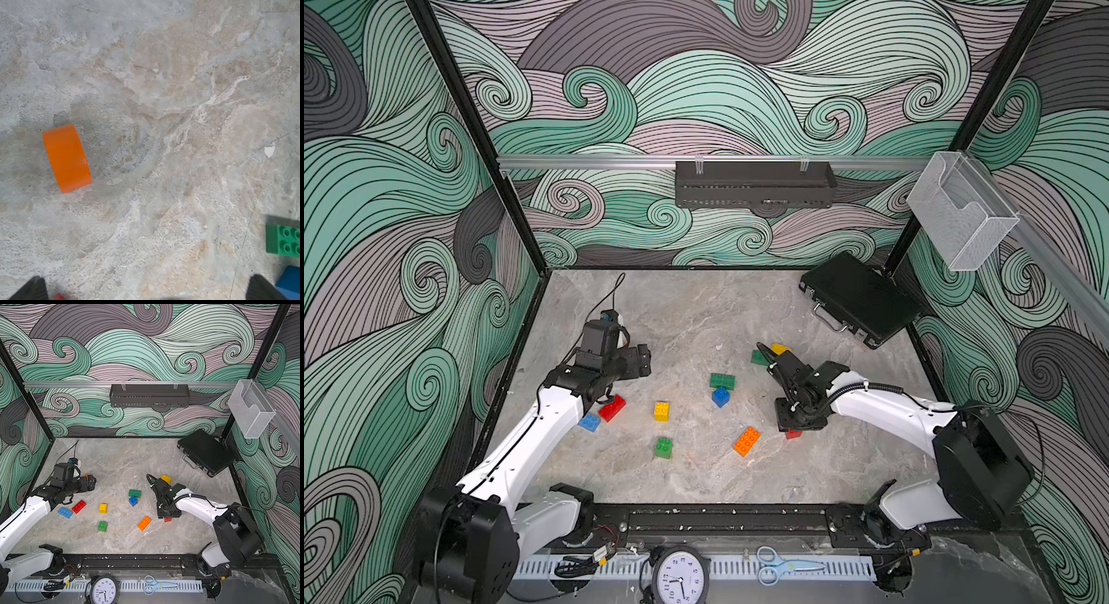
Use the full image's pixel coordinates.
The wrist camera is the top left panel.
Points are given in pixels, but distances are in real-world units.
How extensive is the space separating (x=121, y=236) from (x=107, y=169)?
0.225ft

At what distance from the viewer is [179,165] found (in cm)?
26.7

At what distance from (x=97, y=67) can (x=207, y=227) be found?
0.740ft

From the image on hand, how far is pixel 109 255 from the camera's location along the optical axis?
8.69 inches

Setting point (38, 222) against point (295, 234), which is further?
point (295, 234)

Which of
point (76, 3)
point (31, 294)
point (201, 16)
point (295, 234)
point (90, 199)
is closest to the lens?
point (31, 294)

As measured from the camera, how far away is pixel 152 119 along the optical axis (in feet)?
0.907

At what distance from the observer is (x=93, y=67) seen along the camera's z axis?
280mm

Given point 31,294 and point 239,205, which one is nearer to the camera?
point 31,294

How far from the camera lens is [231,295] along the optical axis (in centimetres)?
23.6

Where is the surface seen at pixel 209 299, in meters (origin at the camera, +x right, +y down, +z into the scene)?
(0.062, 0.148, 0.229)

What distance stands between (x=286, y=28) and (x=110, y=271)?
0.442 metres

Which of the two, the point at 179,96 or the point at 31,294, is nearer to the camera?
the point at 31,294

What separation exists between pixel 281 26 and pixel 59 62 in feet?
1.187

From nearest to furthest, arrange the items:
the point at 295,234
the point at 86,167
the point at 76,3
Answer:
the point at 86,167, the point at 295,234, the point at 76,3

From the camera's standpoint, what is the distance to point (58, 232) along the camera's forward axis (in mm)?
216

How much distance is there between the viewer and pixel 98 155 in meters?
0.248

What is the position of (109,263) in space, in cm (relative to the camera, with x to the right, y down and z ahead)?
(-4.1, 10.8, 21.8)

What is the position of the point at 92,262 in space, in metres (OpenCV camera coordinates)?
(-0.057, 0.105, 0.215)

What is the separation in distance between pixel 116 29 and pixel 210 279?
0.313 m

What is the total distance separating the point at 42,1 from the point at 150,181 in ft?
0.850

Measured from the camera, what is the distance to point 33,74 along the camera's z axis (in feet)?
0.850

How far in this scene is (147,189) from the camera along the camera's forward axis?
0.817ft
